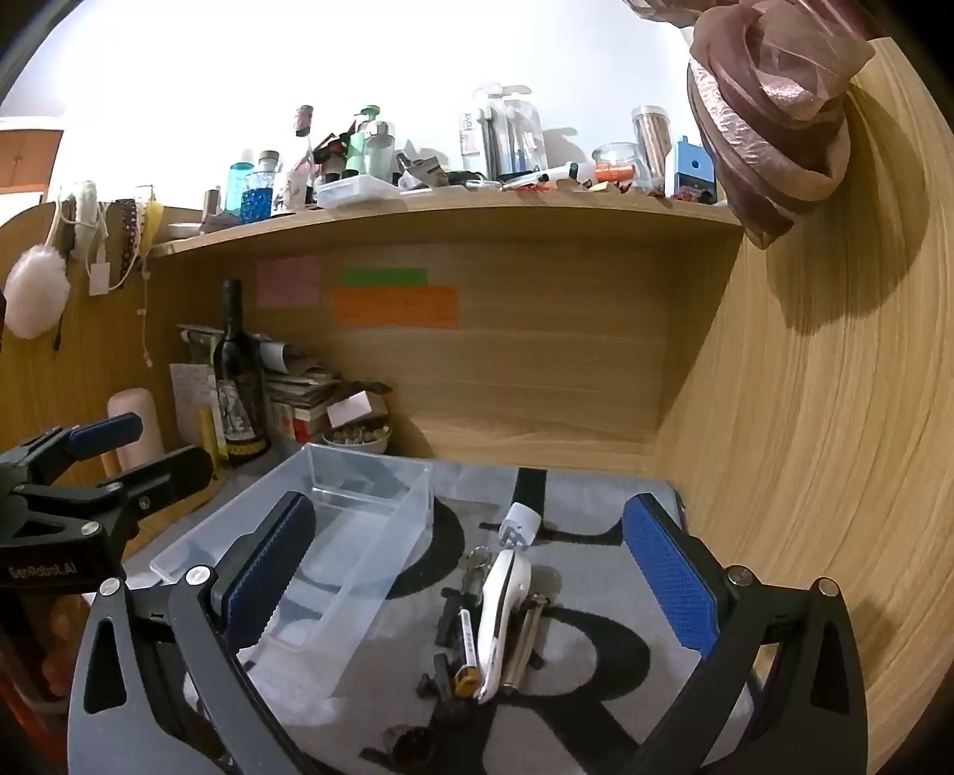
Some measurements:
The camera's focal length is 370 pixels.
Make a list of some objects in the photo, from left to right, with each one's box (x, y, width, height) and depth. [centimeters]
1. clear plastic bin: [150, 444, 282, 255], 41.3 cm
2. dark wine bottle: [213, 279, 57, 187], 42.6 cm
3. small glass vial: [240, 150, 39, 74], 35.8 cm
4. clear plastic bin: [315, 175, 85, 34], 28.1 cm
5. black plastic part: [416, 673, 23, 26], 19.8 cm
6. black plastic part: [433, 652, 37, 72], 18.1 cm
7. black plastic part: [435, 588, 42, 61], 29.0 cm
8. small blue box: [667, 136, 50, 67], 28.3 cm

